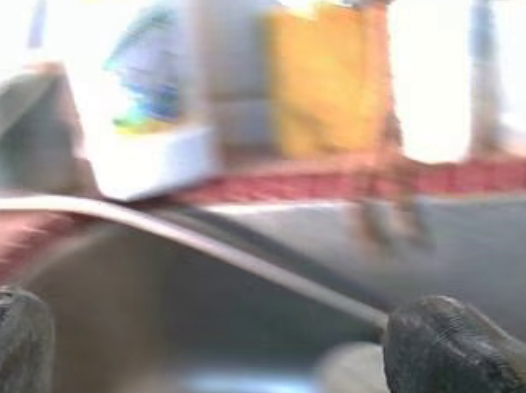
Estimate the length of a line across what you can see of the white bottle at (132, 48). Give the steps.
Real size ≈ 7.9 cm
Edges: (64, 58), (191, 41)
Size in pixels = sqrt((191 - 64)^2 + (58 - 41)^2) = 128 px
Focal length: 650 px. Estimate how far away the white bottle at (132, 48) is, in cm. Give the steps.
Distance from the camera = focal length * real size / size in pixels = 650 * 7.9 / 128 = 40.1 cm
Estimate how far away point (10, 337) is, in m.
0.083
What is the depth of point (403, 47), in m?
0.355
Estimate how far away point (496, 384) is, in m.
0.072
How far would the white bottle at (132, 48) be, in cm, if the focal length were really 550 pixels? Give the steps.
Distance from the camera = focal length * real size / size in pixels = 550 * 7.9 / 128 = 33.9 cm
